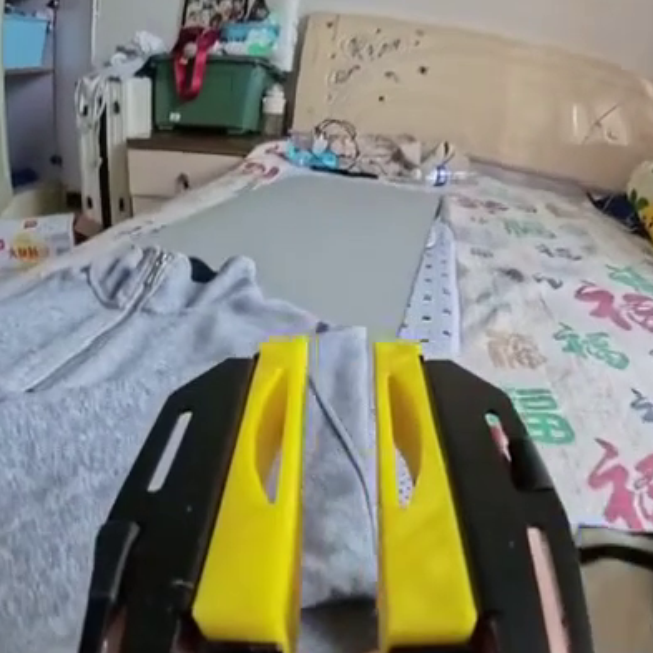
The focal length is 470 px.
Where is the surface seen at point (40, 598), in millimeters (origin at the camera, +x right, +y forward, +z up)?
(-163, 209, -151)

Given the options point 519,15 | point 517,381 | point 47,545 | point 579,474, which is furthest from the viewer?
point 519,15

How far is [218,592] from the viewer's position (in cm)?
6.1

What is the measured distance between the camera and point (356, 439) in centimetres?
36.3

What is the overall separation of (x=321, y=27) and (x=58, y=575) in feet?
7.604

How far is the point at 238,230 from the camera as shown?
0.886 m

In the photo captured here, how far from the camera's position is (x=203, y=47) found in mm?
1791

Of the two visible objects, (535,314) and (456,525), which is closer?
(456,525)

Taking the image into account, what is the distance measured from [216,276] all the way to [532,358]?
42.3cm

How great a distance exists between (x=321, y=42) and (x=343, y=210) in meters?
1.371

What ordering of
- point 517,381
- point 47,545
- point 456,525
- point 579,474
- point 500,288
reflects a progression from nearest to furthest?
point 456,525 < point 47,545 < point 579,474 < point 517,381 < point 500,288

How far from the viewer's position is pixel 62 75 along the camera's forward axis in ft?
7.269

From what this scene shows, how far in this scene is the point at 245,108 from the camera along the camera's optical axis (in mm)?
1910

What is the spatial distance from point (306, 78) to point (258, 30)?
324mm

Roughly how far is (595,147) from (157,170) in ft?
6.626

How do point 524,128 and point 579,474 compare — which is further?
point 524,128

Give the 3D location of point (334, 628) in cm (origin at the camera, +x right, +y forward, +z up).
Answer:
(0.4, 22.4, -16.4)

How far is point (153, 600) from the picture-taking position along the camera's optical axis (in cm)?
6.0

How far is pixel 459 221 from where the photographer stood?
1.176 meters

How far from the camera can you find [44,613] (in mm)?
200

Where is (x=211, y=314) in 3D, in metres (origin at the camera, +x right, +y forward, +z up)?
(-0.136, 0.545, 0.014)

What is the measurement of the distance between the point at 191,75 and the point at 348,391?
1.923 m

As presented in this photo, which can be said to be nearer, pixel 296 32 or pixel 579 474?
pixel 579 474
